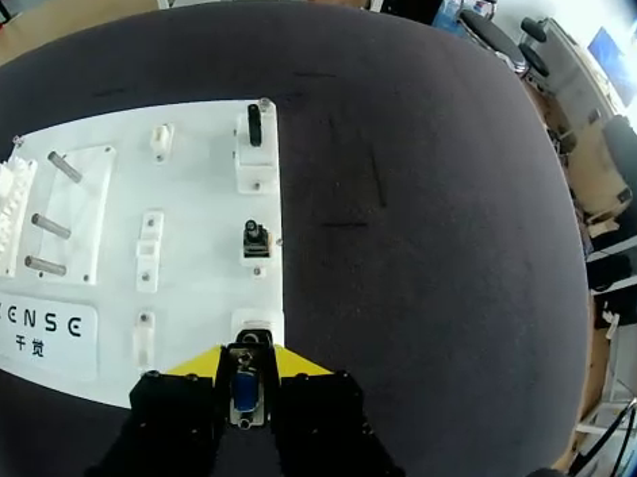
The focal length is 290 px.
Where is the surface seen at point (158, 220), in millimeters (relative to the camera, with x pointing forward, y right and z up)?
(182, -113, 13)

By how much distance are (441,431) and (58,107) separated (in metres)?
0.511

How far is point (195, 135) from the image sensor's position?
207 mm

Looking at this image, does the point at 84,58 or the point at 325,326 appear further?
the point at 84,58

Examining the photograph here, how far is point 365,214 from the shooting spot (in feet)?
0.737

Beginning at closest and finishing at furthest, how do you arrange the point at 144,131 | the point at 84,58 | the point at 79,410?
the point at 79,410 → the point at 144,131 → the point at 84,58

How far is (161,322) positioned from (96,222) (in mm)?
93

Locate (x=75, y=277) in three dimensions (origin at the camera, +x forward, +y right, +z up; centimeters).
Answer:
(15.3, -17.6, -2.9)

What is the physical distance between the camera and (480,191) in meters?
0.259

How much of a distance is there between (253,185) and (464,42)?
1.514 feet

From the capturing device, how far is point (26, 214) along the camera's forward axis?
156mm

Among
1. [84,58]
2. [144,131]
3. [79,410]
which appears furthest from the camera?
[84,58]

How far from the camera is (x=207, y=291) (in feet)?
0.587

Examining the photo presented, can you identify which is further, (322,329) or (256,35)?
(256,35)

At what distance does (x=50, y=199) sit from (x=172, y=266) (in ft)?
0.451

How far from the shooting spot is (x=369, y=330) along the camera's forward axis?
0.661 feet

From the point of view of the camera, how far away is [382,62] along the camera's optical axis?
0.936 feet

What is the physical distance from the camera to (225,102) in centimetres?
22.1

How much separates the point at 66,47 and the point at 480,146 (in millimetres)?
570

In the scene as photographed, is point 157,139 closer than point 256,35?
Yes

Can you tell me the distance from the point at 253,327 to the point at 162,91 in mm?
236

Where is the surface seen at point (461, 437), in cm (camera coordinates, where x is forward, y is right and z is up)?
(19.3, 14.4, -17.6)

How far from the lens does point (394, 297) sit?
212mm
